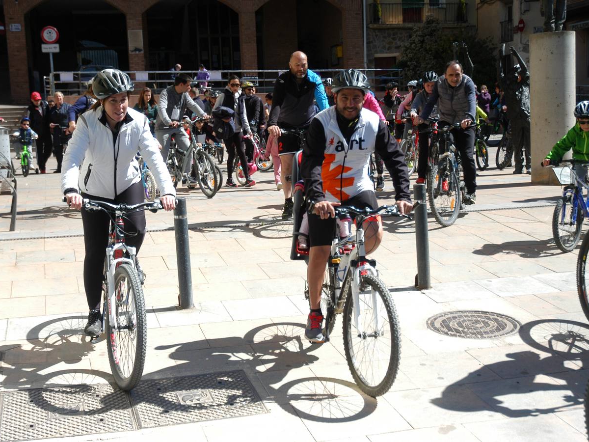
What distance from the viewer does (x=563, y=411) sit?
4198 mm

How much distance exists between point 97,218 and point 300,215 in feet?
4.54

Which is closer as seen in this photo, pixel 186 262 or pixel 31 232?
pixel 186 262

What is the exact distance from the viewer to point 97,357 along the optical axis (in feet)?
17.0

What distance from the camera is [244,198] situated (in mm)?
12422

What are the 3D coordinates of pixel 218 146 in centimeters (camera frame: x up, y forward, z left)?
(160, 1622, 164)

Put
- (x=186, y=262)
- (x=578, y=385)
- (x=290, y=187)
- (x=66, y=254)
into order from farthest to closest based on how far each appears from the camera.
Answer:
(x=290, y=187) → (x=66, y=254) → (x=186, y=262) → (x=578, y=385)

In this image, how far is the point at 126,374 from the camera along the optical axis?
455 centimetres

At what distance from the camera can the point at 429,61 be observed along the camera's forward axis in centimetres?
3287

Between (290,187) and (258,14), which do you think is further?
(258,14)

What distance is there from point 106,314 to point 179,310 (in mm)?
1277

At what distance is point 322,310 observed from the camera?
5.45m

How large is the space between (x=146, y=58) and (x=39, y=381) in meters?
33.3

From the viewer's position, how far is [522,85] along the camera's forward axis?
14.3 metres

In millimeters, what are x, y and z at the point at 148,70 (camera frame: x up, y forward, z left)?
(7784, 38931, 7530)

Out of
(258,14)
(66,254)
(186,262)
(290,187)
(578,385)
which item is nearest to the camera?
(578,385)

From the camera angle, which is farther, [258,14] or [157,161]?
[258,14]

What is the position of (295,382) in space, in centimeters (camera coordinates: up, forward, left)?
(-101, 470, -1)

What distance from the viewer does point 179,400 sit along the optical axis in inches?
176

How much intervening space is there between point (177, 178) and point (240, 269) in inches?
226

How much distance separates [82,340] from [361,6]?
3226cm

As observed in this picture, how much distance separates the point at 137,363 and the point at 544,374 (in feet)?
8.21

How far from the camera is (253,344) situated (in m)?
5.41
